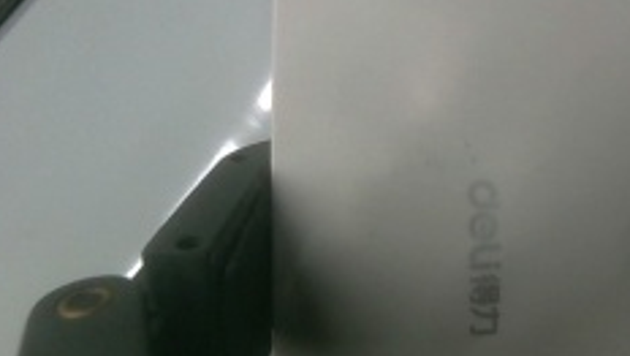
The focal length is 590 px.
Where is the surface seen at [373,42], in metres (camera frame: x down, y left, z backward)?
(-0.020, -0.009, -0.086)

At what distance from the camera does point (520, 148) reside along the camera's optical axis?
0.275 feet

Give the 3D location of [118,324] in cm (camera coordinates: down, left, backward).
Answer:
(1.5, 2.0, -6.7)

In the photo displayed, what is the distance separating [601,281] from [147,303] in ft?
0.203

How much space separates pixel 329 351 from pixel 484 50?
50mm

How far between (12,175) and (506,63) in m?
0.096

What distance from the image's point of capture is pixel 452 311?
0.278 ft

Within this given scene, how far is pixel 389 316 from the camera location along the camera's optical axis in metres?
0.086

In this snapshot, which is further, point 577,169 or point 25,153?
point 25,153

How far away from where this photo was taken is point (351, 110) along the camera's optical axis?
0.087m

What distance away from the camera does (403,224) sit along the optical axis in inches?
3.37

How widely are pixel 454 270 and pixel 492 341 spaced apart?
1.2 cm

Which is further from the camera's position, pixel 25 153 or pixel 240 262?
pixel 25 153

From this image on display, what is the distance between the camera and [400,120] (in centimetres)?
8.6

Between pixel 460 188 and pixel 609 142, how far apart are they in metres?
0.024

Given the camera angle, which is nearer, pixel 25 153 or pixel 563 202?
pixel 563 202

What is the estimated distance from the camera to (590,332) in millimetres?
83

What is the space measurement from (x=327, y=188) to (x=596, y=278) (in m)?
0.042

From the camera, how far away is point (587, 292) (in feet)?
0.272

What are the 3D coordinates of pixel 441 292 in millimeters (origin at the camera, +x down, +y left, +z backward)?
(17, -18, -85)

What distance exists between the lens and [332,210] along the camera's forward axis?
87 millimetres
